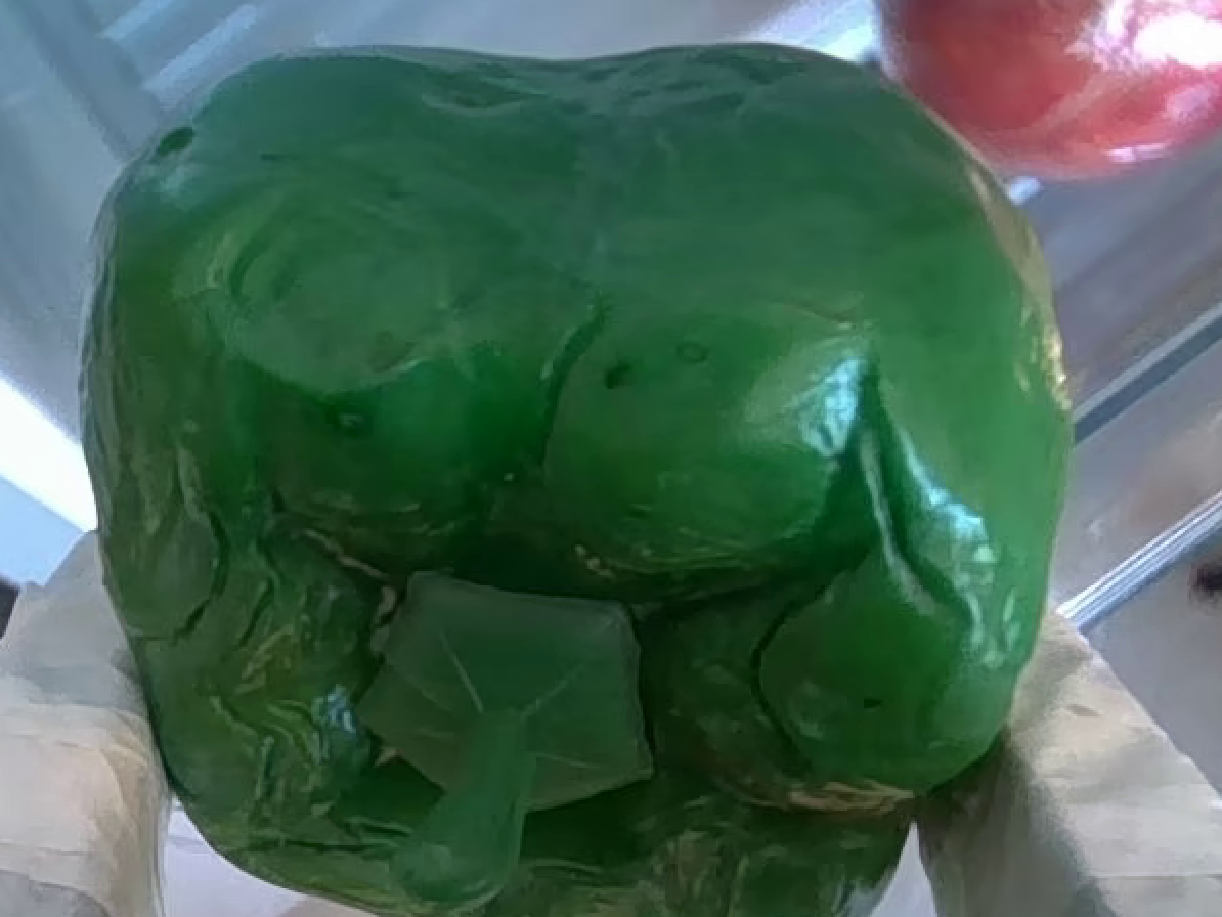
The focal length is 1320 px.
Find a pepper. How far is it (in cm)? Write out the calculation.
Pixel: (576, 482)
Endpoints: (99, 519), (1062, 513)
Apparent size = sqrt((1062 - 99)^2 + (519 - 513)^2) = 963 px
Physical size ≈ 6.4 cm
Distance = focal length * physical size / apparent size = 1320 * 6.4 / 963 = 8.8 cm
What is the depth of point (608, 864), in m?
0.099
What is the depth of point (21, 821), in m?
0.083
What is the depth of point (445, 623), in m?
0.090
